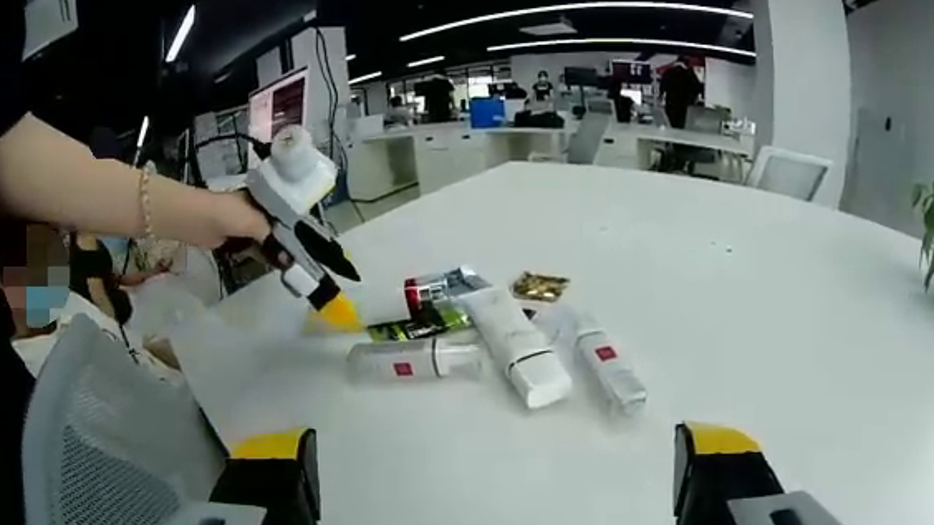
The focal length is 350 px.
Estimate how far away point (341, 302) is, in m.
0.323
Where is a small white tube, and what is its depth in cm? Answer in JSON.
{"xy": [520, 350], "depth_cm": 29.1}
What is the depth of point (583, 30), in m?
4.815
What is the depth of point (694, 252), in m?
0.495
